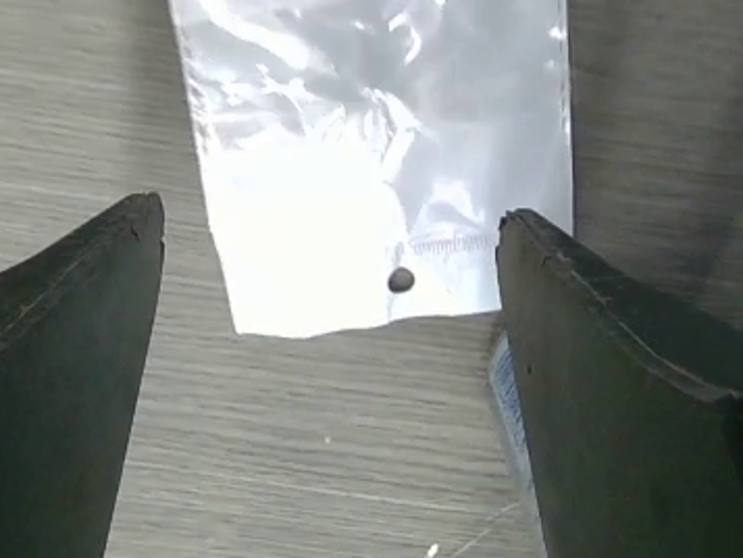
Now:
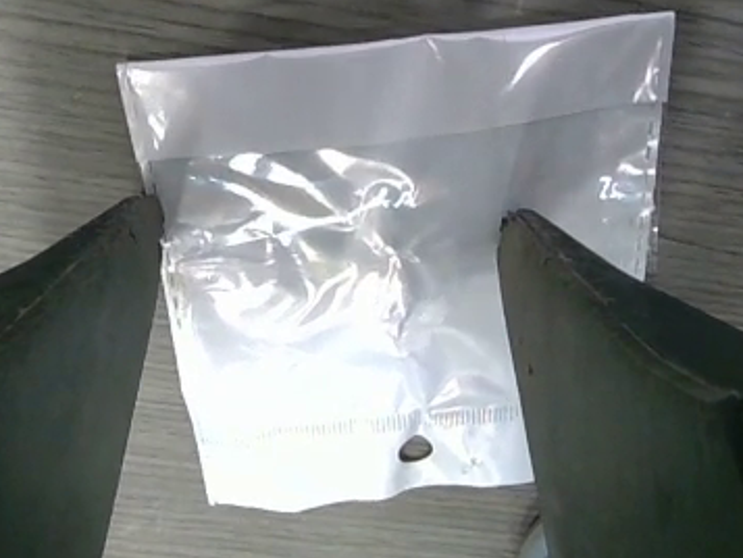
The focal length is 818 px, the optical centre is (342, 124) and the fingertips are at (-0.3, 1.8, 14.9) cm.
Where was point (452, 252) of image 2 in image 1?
[418, 92]
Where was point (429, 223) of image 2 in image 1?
[399, 66]
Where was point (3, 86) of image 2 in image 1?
out of view
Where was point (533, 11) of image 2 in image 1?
out of view
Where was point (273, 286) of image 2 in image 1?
[280, 130]
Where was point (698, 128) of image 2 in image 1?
out of view
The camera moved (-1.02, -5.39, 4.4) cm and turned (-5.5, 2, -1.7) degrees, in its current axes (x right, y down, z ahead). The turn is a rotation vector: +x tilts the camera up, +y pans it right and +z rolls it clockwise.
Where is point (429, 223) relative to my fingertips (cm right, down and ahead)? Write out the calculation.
In image 1: (399, 66)
Lens distortion: small
Corrected for the turn = (399, 66) rotated by (5.5, -2, 1.7) degrees = (374, -12)
Disparity in y = -12 − 223 = -235 px
Pixels from centre = -12 − 124 = -136 px
Depth = (focal length × move down − pixels from centre × move ahead) ÷ disparity = (818 × (-5.39) − (-136) × 4.4) ÷ (-235) = (-4409.02 − (-598.4)) ÷ (-235) = -3810.62 ÷ (-235) = 16.2 cm
Right of the camera = (x − centre x) × depth ÷ focal length = (429 − 342) × 16.2 ÷ 818 = 1.7 cm
Down from the camera = (y − centre y) × depth ÷ focal length = (223 − 124) × 16.2 ÷ 818 = 2.0 cm
From the fingertips = (right, down, depth) − fingertips = (1.7, 2.0, 16.2) − (-0.3, 1.8, 14.9) = (2.0, 0.2, 1.3) cm
Between the fingers? maybe
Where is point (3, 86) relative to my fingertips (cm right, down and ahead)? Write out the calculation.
In image 1: out of view, so can't triangulate
Depth by eye ≈ 14.0 cm
Right of the camera = (x − centre x) × depth ÷ focal length = (3 − 342) × 14.0 ÷ 818 = -5.8 cm
Down from the camera = (y − centre y) × depth ÷ focal length = (86 − 124) × 14.0 ÷ 818 = -0.7 cm
From the fingertips = (right, down, depth) − fingertips = (-5.8, -0.7, 14.0) − (-0.3, 1.8, 14.9) = (-5.5, -2.5, -0.9) cm
Between the fingers? no
